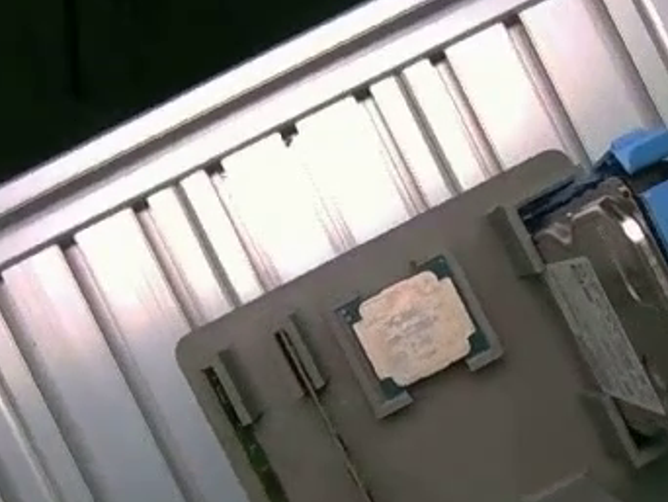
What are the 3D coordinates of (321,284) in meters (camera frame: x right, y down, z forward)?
(-0.006, 0.016, 0.363)

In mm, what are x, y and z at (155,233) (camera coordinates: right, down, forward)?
(-86, -8, 381)

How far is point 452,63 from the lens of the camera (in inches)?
14.77

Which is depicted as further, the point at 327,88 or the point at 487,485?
the point at 327,88

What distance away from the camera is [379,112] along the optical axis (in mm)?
377

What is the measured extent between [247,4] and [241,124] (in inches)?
36.05

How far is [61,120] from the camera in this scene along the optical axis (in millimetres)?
1239

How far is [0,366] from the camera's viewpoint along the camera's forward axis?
1.235ft

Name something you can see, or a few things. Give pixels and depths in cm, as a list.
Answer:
- tray (473, 446): 35.1 cm
- ram (262, 461): 34.7 cm

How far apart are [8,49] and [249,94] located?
40.31 inches

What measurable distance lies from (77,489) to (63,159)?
15.9 cm

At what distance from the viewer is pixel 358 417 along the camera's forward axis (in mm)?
355

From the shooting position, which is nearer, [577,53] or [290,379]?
[290,379]

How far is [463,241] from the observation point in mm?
360

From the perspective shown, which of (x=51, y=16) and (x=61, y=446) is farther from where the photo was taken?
(x=51, y=16)

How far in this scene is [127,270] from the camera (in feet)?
1.234

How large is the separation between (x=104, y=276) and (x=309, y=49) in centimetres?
14.7

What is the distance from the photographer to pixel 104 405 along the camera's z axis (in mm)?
371
